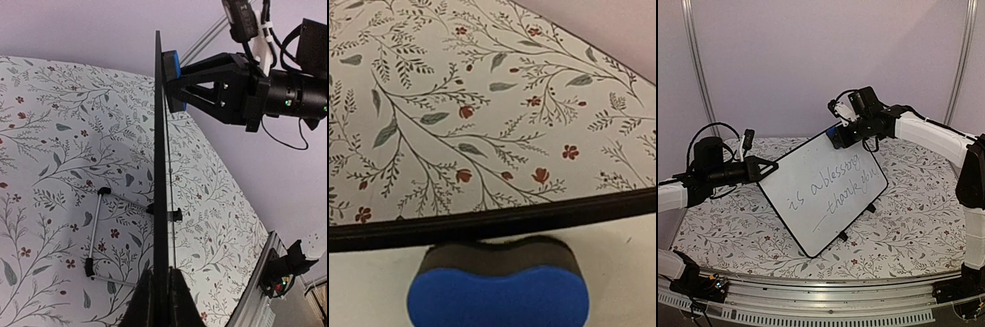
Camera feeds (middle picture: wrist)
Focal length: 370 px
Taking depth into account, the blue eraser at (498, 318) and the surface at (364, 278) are 41 mm apart.
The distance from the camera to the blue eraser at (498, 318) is 71 mm.
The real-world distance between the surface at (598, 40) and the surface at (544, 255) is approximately 417 mm.
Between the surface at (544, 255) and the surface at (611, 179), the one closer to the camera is the surface at (544, 255).
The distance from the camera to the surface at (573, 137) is 367 mm.
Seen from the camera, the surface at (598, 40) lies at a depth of 432 mm.
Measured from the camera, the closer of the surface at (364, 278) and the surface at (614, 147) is the surface at (364, 278).
